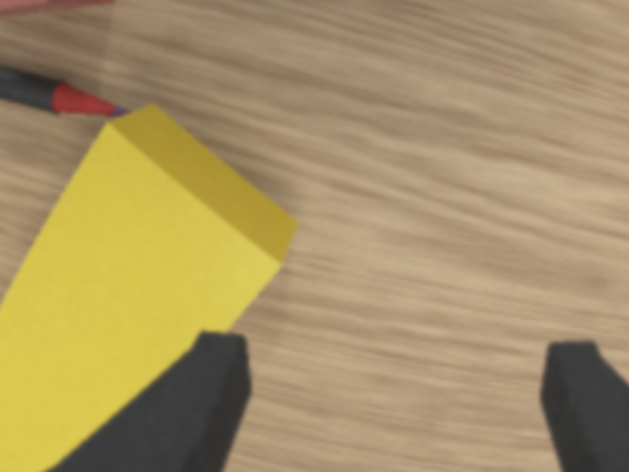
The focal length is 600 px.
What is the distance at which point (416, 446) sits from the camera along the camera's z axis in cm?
20.2

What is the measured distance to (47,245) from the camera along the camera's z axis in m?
0.154

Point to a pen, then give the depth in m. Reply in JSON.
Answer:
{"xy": [6, 82], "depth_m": 0.162}

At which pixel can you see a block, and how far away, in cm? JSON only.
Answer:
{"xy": [115, 291], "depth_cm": 15.6}

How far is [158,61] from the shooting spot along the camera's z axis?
0.165m

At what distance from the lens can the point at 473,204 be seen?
16.9cm

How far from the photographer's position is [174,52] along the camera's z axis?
0.164 meters

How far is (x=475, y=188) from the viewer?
16.8 centimetres

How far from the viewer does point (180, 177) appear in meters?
0.146

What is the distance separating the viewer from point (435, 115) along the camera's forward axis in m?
0.161
